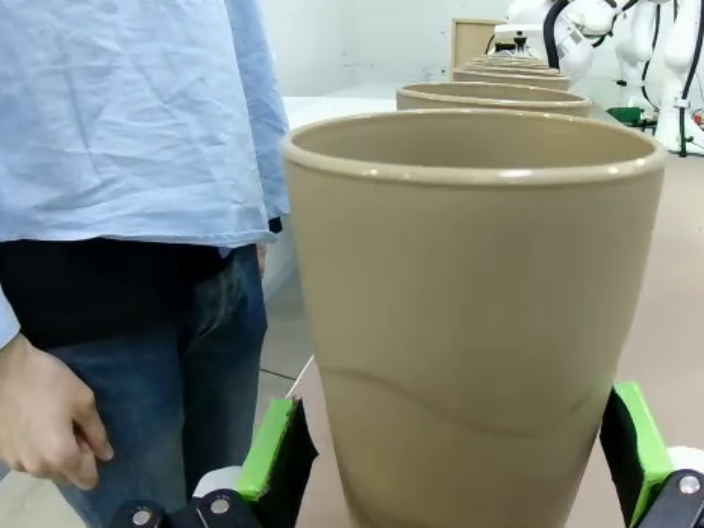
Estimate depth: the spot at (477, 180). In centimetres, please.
That's 6.6cm.
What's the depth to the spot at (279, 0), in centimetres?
Estimated at 228.1cm.
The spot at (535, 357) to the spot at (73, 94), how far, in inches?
It comes to 13.6in.
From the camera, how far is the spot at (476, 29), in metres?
It's roughly 2.119m from the lens.
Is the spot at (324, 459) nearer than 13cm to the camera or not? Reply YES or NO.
NO
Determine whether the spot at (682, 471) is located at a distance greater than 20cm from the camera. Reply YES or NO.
NO
